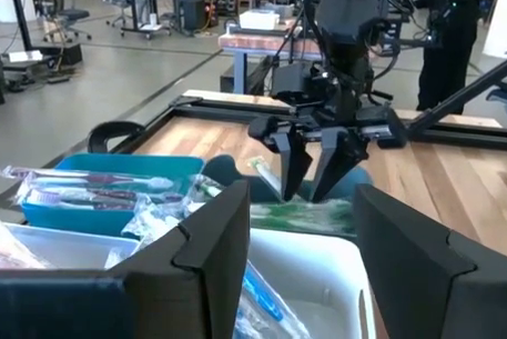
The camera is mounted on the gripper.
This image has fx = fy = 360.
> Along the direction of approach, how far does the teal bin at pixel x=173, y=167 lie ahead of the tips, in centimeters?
About 35.3 cm.
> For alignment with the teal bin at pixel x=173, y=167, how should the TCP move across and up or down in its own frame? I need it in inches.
5.7 in left, then 5.7 in down.
